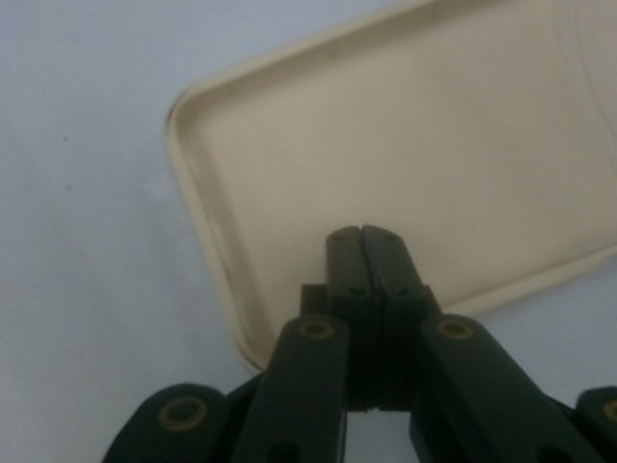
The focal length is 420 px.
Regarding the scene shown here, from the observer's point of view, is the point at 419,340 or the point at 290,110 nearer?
the point at 419,340

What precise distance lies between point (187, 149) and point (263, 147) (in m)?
0.022

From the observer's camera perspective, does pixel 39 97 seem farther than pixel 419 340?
Yes

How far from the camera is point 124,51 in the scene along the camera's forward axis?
126 mm

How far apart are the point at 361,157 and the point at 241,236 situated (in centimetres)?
4.0

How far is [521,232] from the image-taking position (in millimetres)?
113

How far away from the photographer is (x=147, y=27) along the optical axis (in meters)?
0.126

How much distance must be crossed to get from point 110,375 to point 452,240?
0.333 feet

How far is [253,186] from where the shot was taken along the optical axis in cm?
11.9

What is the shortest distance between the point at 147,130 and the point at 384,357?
94mm

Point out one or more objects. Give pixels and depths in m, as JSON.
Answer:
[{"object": "phone case", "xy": [454, 163], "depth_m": 0.115}]

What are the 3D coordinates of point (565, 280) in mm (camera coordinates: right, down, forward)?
(70, 13, 111)

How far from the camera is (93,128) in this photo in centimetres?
12.5

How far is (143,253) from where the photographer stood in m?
0.120

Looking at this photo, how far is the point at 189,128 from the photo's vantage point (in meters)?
0.122

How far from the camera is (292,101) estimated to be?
0.395 feet

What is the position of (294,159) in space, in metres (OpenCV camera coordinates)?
(-0.004, -0.020, 0.119)
